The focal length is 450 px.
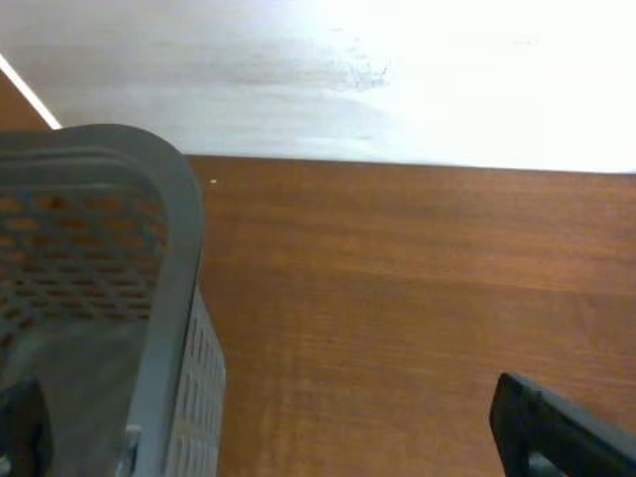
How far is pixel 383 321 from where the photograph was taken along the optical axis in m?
0.475

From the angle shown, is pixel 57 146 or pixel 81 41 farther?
pixel 81 41

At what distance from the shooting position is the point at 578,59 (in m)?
0.421

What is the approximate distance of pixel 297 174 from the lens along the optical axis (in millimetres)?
571

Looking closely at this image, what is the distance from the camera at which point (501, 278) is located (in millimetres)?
492

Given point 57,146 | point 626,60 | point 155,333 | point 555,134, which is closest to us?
point 155,333

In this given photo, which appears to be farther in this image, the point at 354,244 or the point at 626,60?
the point at 354,244

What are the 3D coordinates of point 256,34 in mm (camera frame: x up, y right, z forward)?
(195, -59, 427)

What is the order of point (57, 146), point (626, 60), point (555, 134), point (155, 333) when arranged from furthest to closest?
point (555, 134) > point (626, 60) > point (57, 146) > point (155, 333)

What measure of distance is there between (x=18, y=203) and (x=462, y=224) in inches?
17.12

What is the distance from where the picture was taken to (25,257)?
358 mm

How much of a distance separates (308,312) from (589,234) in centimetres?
31.3

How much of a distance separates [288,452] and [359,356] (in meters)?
0.114

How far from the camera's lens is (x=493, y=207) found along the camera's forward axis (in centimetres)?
53.4

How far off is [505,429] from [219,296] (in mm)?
432

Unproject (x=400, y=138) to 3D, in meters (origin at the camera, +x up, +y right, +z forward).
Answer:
(0.116, 0.093, 0.535)

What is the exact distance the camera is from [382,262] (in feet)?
1.666

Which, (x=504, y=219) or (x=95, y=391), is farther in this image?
(x=504, y=219)

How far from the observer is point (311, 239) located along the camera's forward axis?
0.526 meters

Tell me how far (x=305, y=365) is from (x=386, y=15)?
33.4 centimetres

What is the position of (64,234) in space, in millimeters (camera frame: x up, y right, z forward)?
(3, -190, 321)

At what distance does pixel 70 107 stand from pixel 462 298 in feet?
1.720

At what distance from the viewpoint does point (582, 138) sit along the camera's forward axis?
0.508 metres
